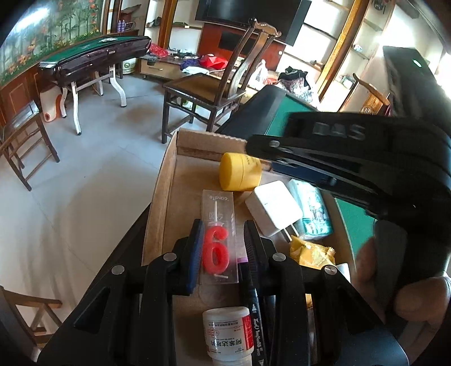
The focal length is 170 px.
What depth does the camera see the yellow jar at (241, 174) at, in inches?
6.4 inches
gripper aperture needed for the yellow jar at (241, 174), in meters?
0.042 meters
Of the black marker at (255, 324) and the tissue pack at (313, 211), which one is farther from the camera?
the tissue pack
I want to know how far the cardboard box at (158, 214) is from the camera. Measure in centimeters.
12.5 centimeters
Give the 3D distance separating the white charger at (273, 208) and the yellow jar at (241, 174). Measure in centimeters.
4.5 centimeters
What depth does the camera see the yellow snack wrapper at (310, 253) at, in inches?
5.5 inches
